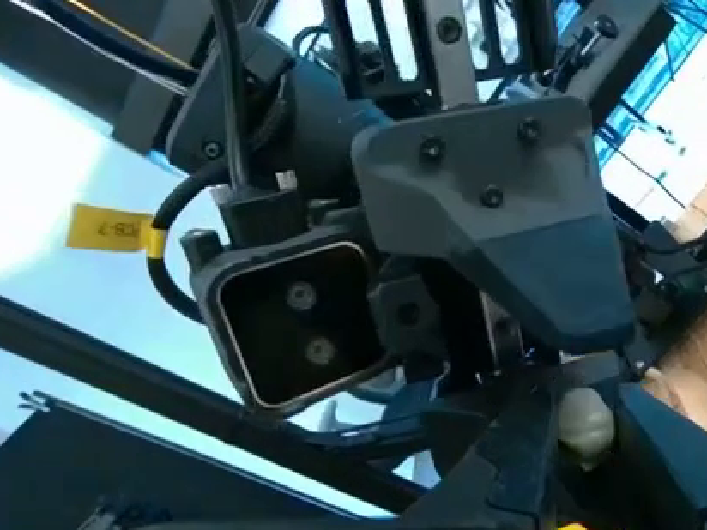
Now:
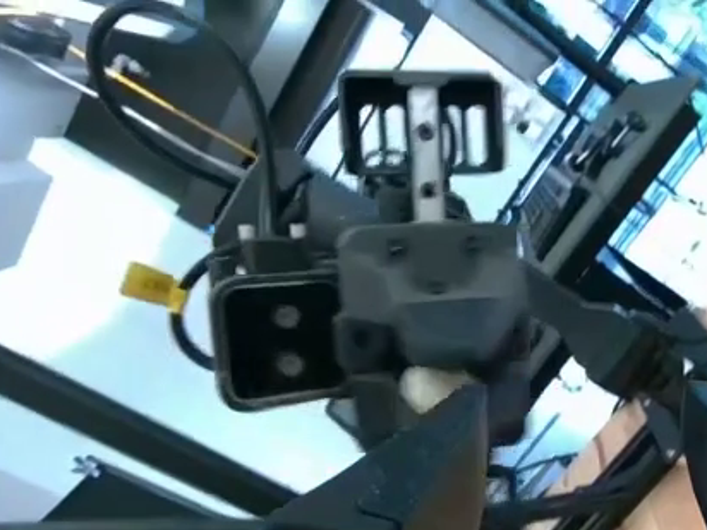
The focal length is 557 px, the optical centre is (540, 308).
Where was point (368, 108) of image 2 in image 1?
moved
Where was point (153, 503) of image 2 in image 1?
[110, 437]
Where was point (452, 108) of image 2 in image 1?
moved
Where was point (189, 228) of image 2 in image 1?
[130, 153]
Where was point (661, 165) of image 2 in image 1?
[632, 77]
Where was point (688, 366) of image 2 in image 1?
[659, 276]
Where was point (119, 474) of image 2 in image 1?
[72, 409]
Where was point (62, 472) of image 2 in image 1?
[8, 407]
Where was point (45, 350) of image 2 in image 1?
out of view
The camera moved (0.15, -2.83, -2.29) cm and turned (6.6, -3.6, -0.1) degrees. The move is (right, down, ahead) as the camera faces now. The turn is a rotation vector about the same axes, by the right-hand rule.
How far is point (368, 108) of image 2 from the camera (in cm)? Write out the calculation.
In image 1: it moved, so can't triangulate
Estimated depth: about 20.4 cm
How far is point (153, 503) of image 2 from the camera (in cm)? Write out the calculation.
In image 1: (110, 437)
Lens distortion: small
With the camera's turn undone = (110, 437) rotated by (-6.6, 3.6, 0.1) degrees = (150, 498)
Parallax in y = 498 - 503 = -5 px, too small to triangulate
Estimated depth: about 214.0 cm
